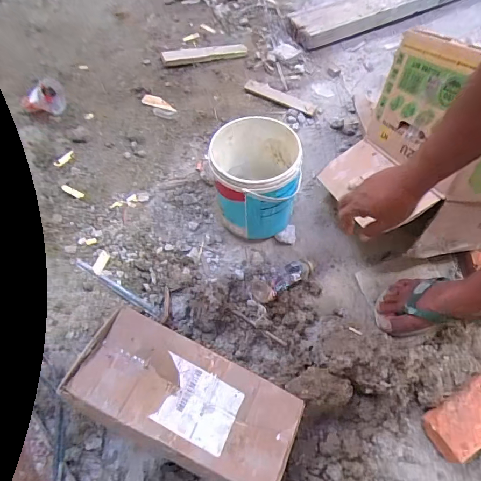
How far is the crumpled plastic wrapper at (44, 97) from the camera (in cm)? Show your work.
Opposite edges: (21, 102), (66, 102)
Actual size ≈ 11.7 cm
Size in the image = 66 − 21 = 45 px
Focal length ≈ 380 px
Depth = focal length × actual size ÷ size in the image = 380 × 11.7 ÷ 45 = 98.8 cm
